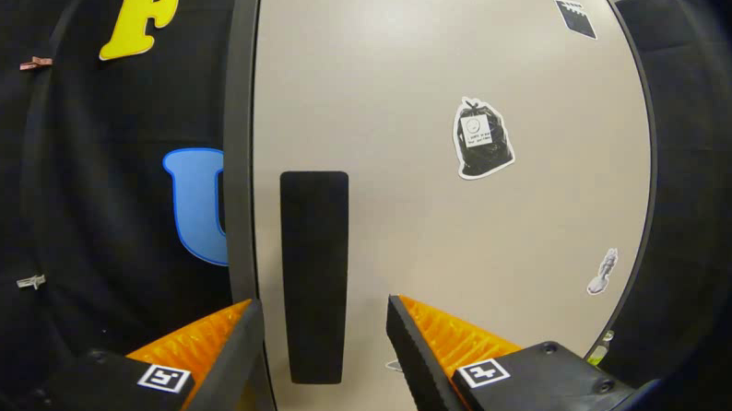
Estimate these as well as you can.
Q1. depth check: point (427,36) beyond point (94,327)?
[A] Yes [B] No
A1. [B]

Q2. Estimate the camera's range to point (533,172).
[A] 19.0 centimetres [B] 9.4 centimetres
A2. [A]

Q3. From the viewpoint of this shot, is point (493,42) under 28 centimetres away?
[A] Yes [B] No
A3. [A]

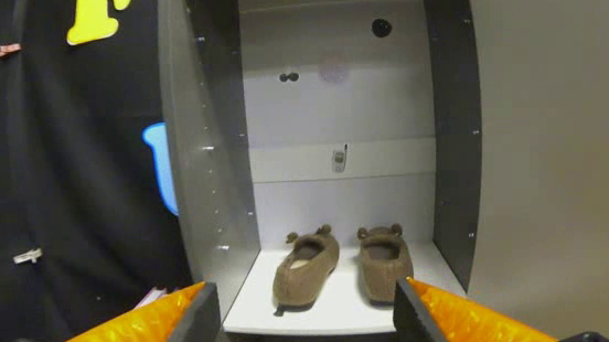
Q4. depth check: point (444,254) beyond point (59,242)?
[A] No [B] Yes
A4. [A]

Q5. Estimate the camera's range to point (234,96).
[A] 58.9 centimetres [B] 30.6 centimetres [C] 113.7 centimetres
A5. [A]

Q6. From the viewpoint of this shot, is point (132,236) under 70 centimetres away?
[A] Yes [B] No
A6. [B]

